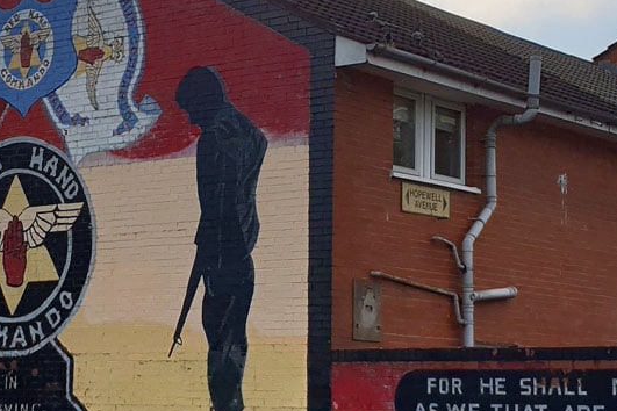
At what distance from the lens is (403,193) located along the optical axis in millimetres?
15412

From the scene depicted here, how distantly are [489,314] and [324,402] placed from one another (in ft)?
10.3

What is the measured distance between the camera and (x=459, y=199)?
16.2m

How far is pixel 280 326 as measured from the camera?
572 inches

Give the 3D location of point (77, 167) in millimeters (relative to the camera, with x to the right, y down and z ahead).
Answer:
(-2617, -427, 16558)

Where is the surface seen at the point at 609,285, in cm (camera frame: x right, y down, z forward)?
(392, 104, 1873)

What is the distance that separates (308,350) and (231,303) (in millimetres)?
1124

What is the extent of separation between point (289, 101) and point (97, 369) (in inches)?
148

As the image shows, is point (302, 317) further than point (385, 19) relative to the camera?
No

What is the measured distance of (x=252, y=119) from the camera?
49.7ft

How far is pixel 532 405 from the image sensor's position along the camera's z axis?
12.8 m

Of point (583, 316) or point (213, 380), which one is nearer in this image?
point (213, 380)

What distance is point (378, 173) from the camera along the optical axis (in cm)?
1511

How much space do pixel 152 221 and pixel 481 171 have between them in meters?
3.79

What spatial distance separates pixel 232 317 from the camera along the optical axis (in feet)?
49.0

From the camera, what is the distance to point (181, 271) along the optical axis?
609 inches

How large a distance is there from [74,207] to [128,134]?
109 cm

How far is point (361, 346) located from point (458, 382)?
1.59 meters

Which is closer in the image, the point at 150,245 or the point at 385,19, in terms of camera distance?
the point at 150,245

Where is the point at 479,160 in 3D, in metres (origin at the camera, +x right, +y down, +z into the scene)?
(1.96, -0.51, 16.60)

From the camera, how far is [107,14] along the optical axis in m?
16.7
